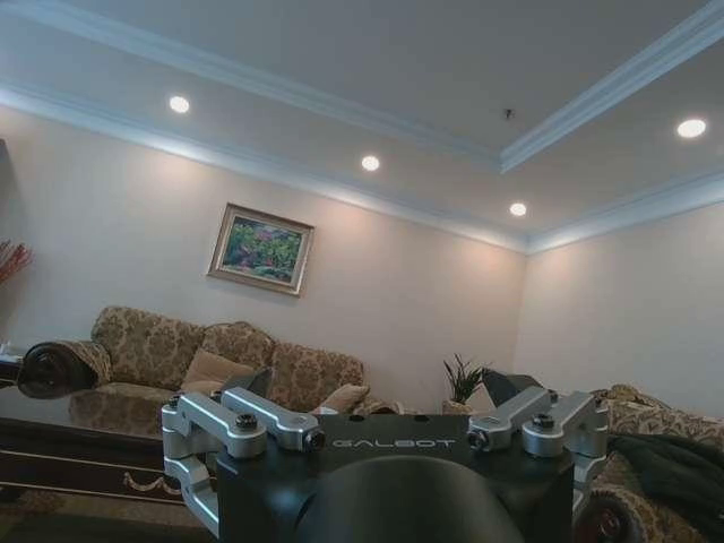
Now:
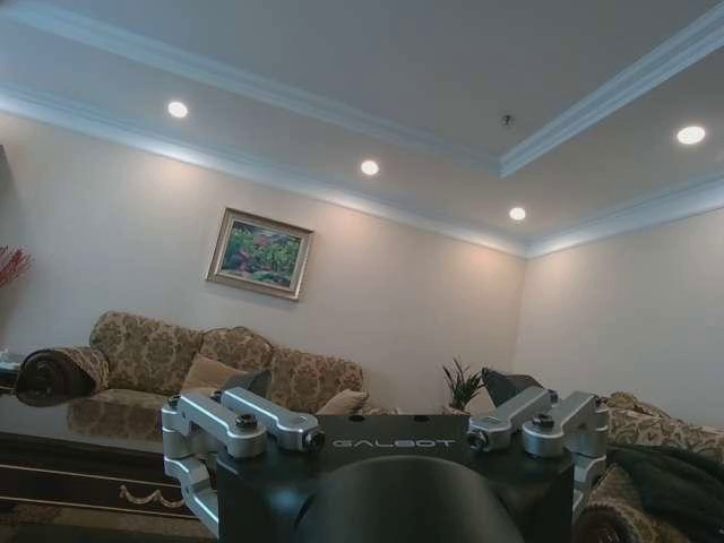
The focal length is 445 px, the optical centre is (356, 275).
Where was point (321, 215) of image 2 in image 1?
[322, 211]
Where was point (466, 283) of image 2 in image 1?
[467, 279]
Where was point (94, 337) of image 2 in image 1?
[96, 331]
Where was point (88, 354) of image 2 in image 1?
[90, 348]
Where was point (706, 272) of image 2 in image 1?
[706, 265]
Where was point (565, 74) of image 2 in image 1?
[565, 67]
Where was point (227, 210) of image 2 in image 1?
[229, 206]
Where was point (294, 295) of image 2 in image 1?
[295, 291]
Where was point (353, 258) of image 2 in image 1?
[354, 253]
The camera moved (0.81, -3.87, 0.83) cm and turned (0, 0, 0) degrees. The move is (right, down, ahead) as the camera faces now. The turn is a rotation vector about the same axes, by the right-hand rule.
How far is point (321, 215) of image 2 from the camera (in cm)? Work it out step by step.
Same point in image 1: (322, 211)
Lens distortion: small
Without the rotation = (322, 211) rotated by (0, 0, 0) degrees = (322, 211)
Parallax in y = 211 - 215 = -4 px, too small to triangulate
Depth by eye: about 408.1 cm
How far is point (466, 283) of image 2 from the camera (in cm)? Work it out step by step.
Same point in image 1: (467, 279)
Lens distortion: small
Without the rotation = (467, 279) rotated by (0, 0, 0) degrees = (467, 279)
Parallax in y = 279 - 283 = -4 px, too small to triangulate
Depth by eye: about 438.5 cm
